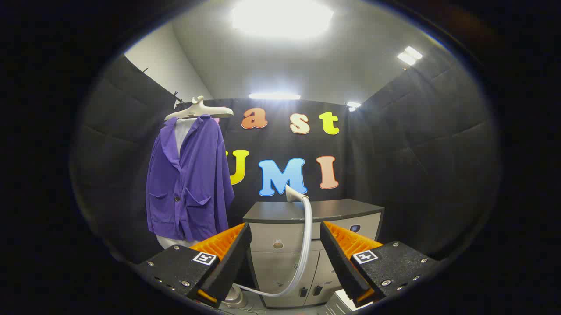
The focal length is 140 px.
Input: So is the surface at 263,263 further from the camera than 60cm, would you say?
A) No
B) Yes
Output: A
Input: Estimate how far from the lens the surface at 391,216 is.
A) 311cm
B) 146cm
C) 69cm
Output: C
Input: More than 40cm between the camera and the surface at 224,165?
A) Yes
B) No
Output: A
Input: Is the surface at 210,246 set back farther from the camera than the surface at 299,244?
A) No
B) Yes
Output: A
Input: Guess how far the surface at 190,160 is from the lens.
A) 44cm
B) 96cm
C) 20cm
Output: A
Input: distance camera the surface at 380,145
A) 178cm
B) 87cm
C) 43cm
D) 21cm
Output: B
Input: how far between the surface at 380,145 and the surface at 224,165
A) 200cm
B) 100cm
Output: B
